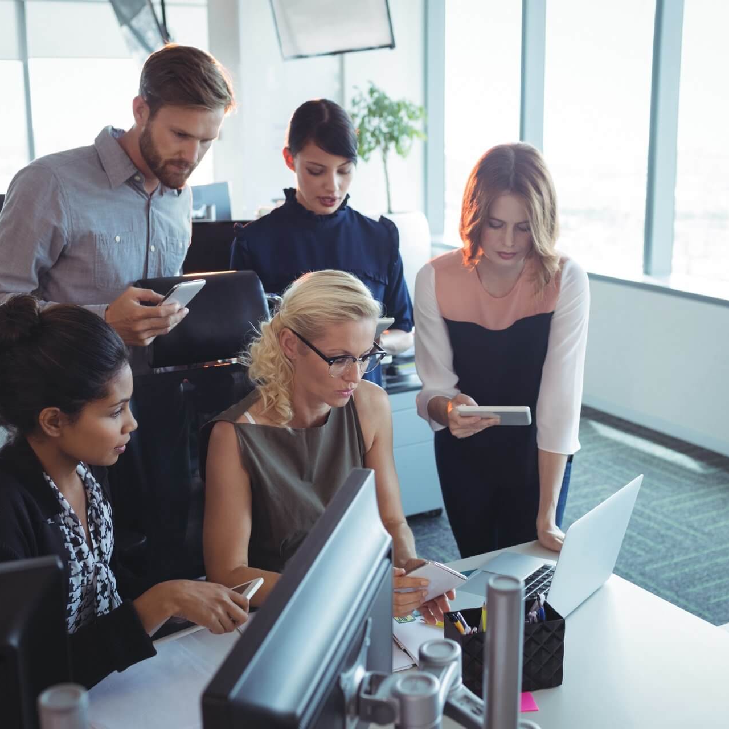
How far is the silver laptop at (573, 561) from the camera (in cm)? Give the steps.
Edges: (453, 608), (633, 510)
Physical span ≈ 34.0 cm
Span in pixels = √((633 − 453)² + (608 − 510)²) = 205 px
Focal length ≈ 900 px
Distance from the camera = focal length × physical span / span in pixels = 900 × 34.0 / 205 = 149.3 cm
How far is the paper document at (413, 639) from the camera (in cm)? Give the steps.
Edges: (393, 619), (443, 636)
Physical span ≈ 8.6 cm
Span in pixels = √((443 − 393)² + (636 − 619)²) = 53 px
Distance from the camera = focal length × physical span / span in pixels = 900 × 8.6 / 53 = 146.0 cm
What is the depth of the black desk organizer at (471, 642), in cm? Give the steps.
Edges: (443, 636), (564, 636)
Physical span ≈ 17.3 cm
Span in pixels = 564 − 443 = 121 px
Distance from the camera = focal length × physical span / span in pixels = 900 × 17.3 / 121 = 128.7 cm
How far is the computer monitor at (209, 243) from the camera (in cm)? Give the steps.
Edges: (183, 272), (242, 223)
Physical span ≈ 27.3 cm
Span in pixels = √((242 − 183)² + (272 − 223)²) = 77 px
Distance from the camera = focal length × physical span / span in pixels = 900 × 27.3 / 77 = 319.1 cm
